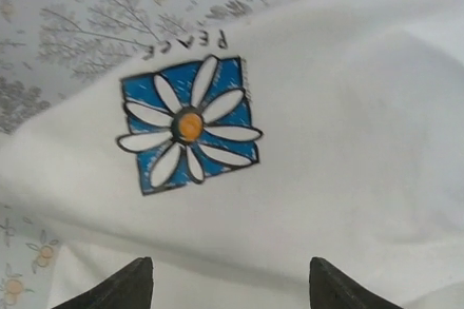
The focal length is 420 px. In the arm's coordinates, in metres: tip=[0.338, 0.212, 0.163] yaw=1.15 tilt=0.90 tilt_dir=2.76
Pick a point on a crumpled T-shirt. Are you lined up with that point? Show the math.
Crumpled T-shirt: pixel (402, 148)
Where the gripper would land if lowered straight down: (240, 251)
Offset right in the image ≈ 0.100 m
Offset up in the image ≈ 0.063 m
Image right, in the arm's axes = (cos(yaw), sin(yaw)) = (cos(1.15), sin(1.15)) = (0.408, 0.913)
Image up, in the arm's axes = (-sin(yaw), cos(yaw)) = (-0.913, 0.408)
Move = offset right × image right + offset up × image up = 0.100 × (0.408, 0.913) + 0.063 × (-0.913, 0.408) = (-0.017, 0.117) m
Goal = tip + move = (0.338, 0.212) + (-0.017, 0.117) = (0.321, 0.329) m
Distance to move = √((-0.017)² + 0.117²) = 0.118 m
Lined up (within 0.02 m)? 0.118 ≥ 0.02, so no
